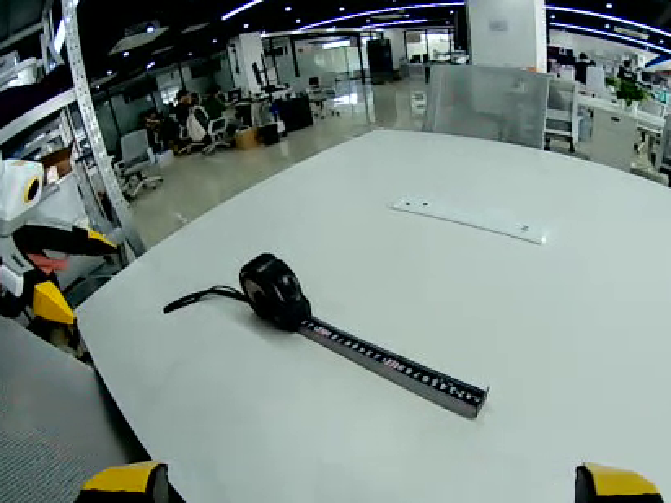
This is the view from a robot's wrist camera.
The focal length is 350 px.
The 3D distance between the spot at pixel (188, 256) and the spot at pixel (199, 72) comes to 21.7 feet.
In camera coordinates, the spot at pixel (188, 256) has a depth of 2.2 feet.
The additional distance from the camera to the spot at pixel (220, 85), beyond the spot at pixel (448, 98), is 15.4 feet.
